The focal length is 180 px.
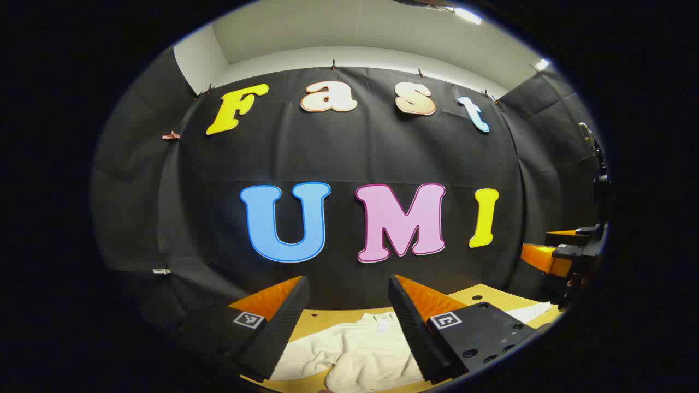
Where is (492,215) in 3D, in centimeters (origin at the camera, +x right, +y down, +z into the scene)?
(67.8, 8.0, 61.7)

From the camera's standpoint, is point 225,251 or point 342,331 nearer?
point 342,331

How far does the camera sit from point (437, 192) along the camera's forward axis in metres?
0.607

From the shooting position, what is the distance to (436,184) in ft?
2.007

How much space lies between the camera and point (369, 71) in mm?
660

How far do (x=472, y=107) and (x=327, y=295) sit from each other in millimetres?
1296

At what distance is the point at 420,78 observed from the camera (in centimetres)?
67.1

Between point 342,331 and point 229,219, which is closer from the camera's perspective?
point 342,331

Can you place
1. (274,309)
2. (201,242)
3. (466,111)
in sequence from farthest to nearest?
(466,111) → (201,242) → (274,309)

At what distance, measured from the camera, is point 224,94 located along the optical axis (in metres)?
0.594

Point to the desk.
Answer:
(486, 297)

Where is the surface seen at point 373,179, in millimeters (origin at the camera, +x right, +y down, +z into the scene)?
(87, -82, 606)

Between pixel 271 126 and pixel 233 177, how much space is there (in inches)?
10.92

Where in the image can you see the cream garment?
(360, 349)

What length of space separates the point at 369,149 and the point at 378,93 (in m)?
0.336

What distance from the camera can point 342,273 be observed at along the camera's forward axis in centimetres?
58.9

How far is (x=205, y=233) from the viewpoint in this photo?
554 mm

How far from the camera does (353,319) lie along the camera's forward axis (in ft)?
1.787

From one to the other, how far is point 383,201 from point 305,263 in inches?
14.89
